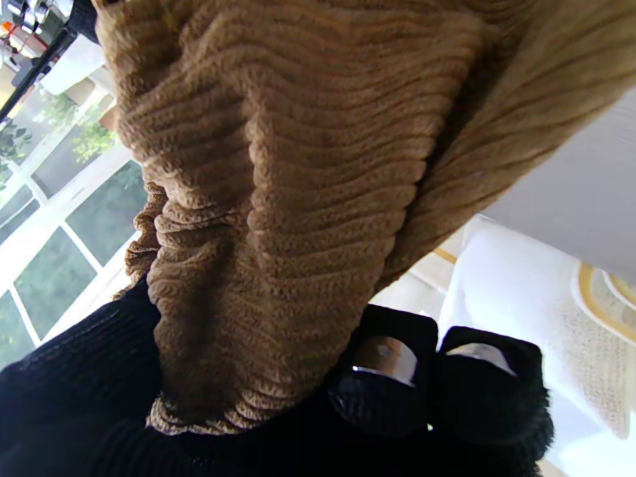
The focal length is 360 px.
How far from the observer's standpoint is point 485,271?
18.48 inches

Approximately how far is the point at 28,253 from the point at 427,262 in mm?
768

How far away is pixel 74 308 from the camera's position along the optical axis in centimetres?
57.6

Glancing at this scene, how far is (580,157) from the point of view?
327 mm

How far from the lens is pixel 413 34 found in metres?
0.08

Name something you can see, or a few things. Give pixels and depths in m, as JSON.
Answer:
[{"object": "brown bag", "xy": [285, 199], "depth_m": 0.079}]

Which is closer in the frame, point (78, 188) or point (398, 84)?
point (398, 84)

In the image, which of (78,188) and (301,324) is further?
(78,188)

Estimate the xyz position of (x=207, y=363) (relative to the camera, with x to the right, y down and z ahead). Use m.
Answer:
(-0.028, 0.032, 0.089)

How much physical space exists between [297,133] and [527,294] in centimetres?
45.1

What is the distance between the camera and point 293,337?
8.4 centimetres

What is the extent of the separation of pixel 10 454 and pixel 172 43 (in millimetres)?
87

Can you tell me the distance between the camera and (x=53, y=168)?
31.08 inches

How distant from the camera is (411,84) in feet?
0.28

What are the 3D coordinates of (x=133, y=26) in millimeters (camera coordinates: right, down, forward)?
(-38, -44, 71)

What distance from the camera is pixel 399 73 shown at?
0.08 meters

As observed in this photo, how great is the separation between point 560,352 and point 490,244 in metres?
0.14

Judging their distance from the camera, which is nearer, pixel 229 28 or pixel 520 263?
pixel 229 28
